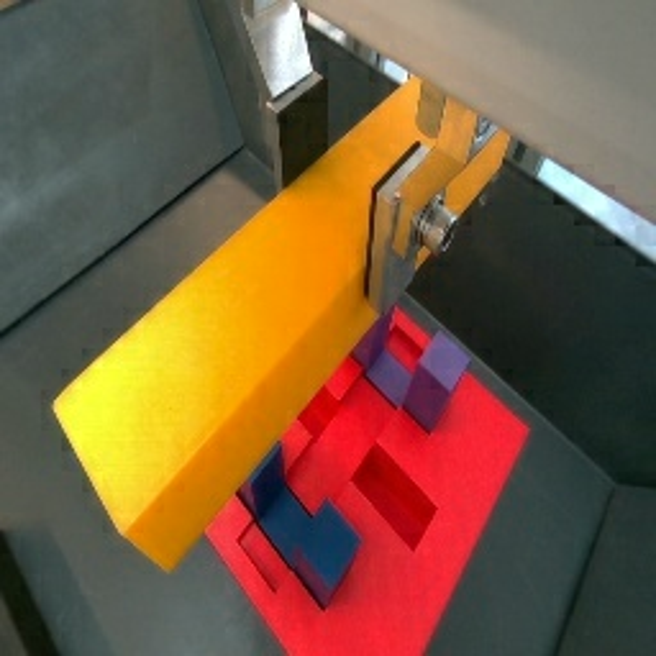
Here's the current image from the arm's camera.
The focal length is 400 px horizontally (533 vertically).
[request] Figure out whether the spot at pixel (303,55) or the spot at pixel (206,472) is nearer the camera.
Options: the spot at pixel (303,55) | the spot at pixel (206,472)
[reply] the spot at pixel (206,472)
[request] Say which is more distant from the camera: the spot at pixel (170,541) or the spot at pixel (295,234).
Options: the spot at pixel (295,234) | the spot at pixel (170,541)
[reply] the spot at pixel (295,234)
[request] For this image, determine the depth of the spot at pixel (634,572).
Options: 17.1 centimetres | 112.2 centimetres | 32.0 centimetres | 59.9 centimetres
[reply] 32.0 centimetres
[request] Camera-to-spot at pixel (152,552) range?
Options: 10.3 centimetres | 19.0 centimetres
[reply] 10.3 centimetres
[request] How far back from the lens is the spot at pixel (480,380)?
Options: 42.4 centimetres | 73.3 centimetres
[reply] 42.4 centimetres
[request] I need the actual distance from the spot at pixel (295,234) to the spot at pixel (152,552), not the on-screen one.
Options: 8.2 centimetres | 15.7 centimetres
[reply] 8.2 centimetres
